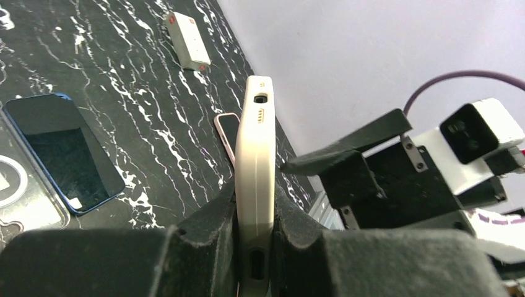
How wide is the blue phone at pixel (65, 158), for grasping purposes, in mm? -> 70 mm
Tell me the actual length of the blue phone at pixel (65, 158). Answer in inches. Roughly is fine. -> 6 in
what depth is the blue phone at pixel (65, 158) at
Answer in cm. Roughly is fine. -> 31 cm
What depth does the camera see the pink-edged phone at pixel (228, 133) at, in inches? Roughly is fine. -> 22 in
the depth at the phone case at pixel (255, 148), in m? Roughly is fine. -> 0.08 m
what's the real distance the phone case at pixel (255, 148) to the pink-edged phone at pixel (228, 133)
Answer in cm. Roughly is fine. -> 48 cm
